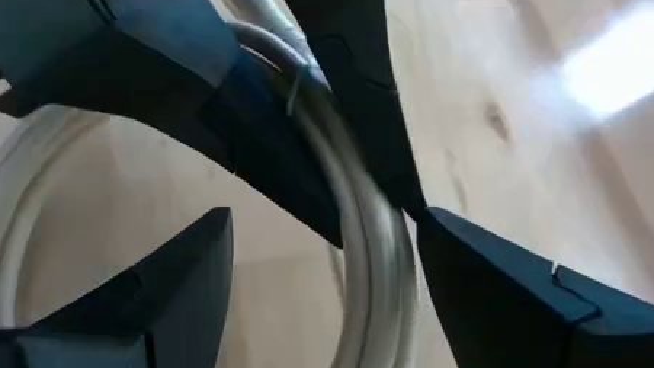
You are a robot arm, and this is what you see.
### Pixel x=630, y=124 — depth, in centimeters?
21

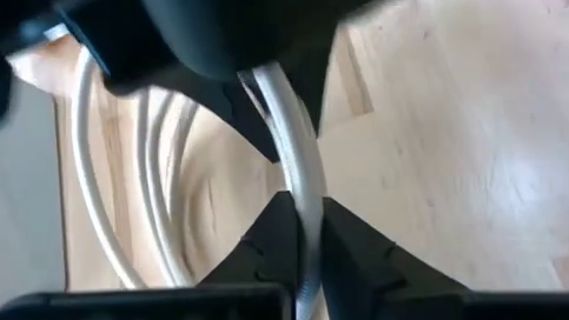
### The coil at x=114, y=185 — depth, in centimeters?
25

